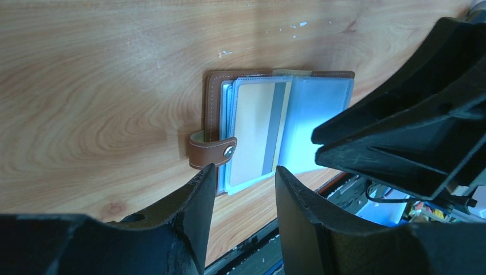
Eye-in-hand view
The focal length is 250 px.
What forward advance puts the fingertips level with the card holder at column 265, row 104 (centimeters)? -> 6.4cm from the fingertips.
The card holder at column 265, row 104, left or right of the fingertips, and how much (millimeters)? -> 15mm to the right.
